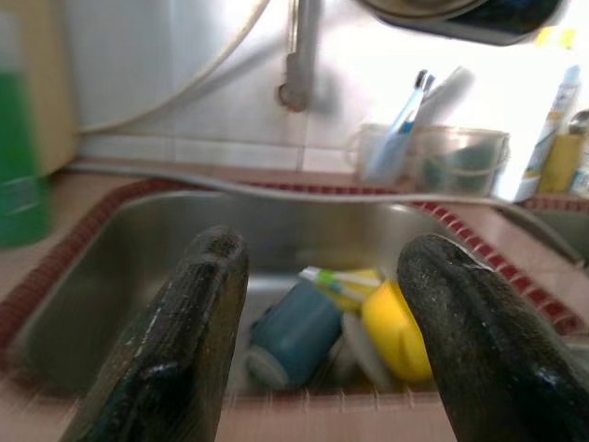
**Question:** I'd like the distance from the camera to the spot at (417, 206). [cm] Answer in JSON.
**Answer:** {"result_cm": 50.8}

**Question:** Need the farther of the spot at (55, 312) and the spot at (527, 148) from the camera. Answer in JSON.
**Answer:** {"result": "spot at (527, 148)"}

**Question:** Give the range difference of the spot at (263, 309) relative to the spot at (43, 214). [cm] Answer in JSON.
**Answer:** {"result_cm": 19.2}

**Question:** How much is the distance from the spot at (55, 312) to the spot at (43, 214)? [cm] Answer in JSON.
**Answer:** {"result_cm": 9.3}

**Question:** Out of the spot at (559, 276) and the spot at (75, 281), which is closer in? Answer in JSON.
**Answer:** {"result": "spot at (75, 281)"}

